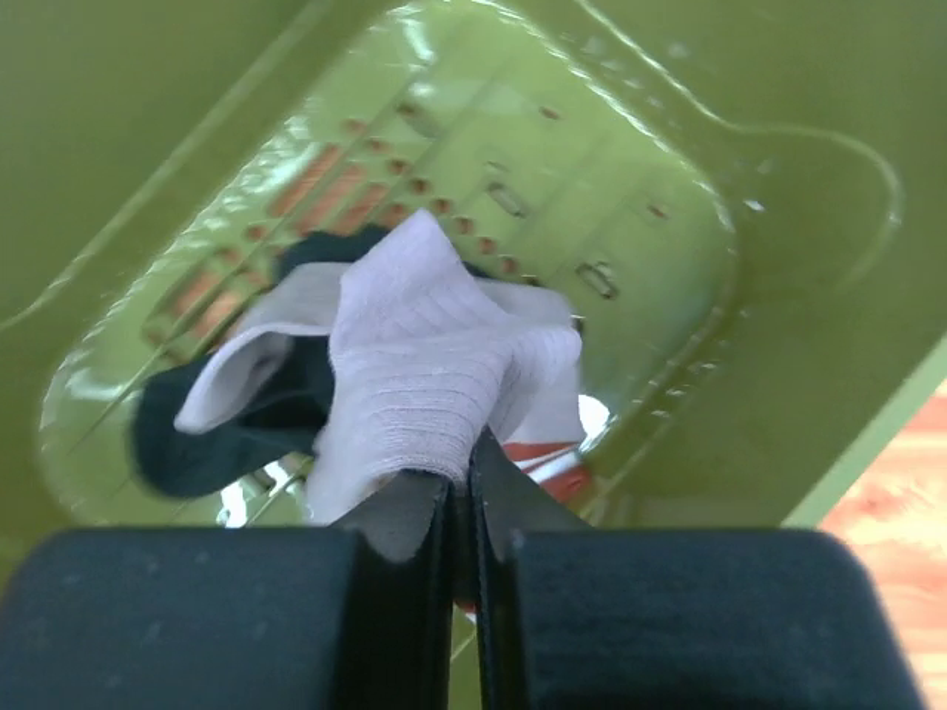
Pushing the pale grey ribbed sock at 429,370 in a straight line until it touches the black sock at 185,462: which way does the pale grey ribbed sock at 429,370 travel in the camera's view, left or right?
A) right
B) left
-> B
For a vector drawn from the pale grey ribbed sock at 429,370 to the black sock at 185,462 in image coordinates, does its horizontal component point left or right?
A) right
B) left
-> B
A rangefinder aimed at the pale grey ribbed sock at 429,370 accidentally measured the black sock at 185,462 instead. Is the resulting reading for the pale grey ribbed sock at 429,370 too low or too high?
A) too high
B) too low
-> A
